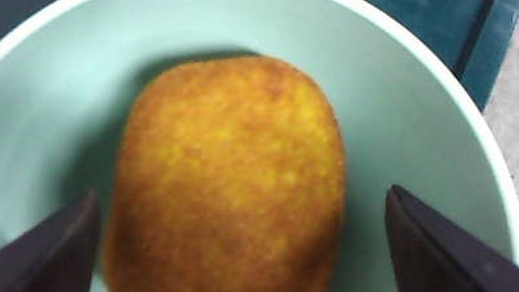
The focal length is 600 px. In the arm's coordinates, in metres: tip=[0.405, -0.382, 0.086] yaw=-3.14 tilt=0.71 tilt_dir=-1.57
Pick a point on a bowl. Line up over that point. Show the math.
Bowl: pixel (406, 103)
Going straight down, the gripper lands at: (249, 210)
Error right in the picture: about 0.036 m
Error up in the picture: about 0.023 m
Picture right, in the arm's axes = (cos(yaw), sin(yaw)) = (cos(-3.14), sin(-3.14)) = (-1.000, -0.002)
Picture up, in the arm's axes = (-sin(yaw), cos(yaw)) = (0.002, -1.000)
Move = error right * picture right + error up * picture up = 0.036 * (-1.000, -0.002) + 0.023 * (0.002, -1.000) = (-0.036, -0.023) m
Target = tip + move = (0.405, -0.382) + (-0.036, -0.023) = (0.369, -0.405) m
Distance to move = sqrt((-0.036)^2 + (-0.023)^2) = 0.043 m
Already lined up (within 0.02 m)? 0.043 >= 0.02, so no
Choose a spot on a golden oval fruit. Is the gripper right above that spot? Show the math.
Golden oval fruit: pixel (225, 209)
Going straight down, the gripper lands at: (249, 210)
Error right in the picture: about -0.005 m
Error up in the picture: about 0.000 m
Picture right, in the arm's axes = (cos(yaw), sin(yaw)) = (cos(-3.14), sin(-3.14)) = (-1.000, -0.002)
Picture up, in the arm's axes = (-sin(yaw), cos(yaw)) = (0.002, -1.000)
Move = error right * picture right + error up * picture up = -0.005 * (-1.000, -0.002) + 0.000 * (0.002, -1.000) = (0.005, 0.000) m
Target = tip + move = (0.405, -0.382) + (0.005, 0.000) = (0.410, -0.382) m
Distance to move = sqrt(0.005^2 + 0.000^2) = 0.005 m
Lined up (within 0.02 m)? 0.005 < 0.02, so yes
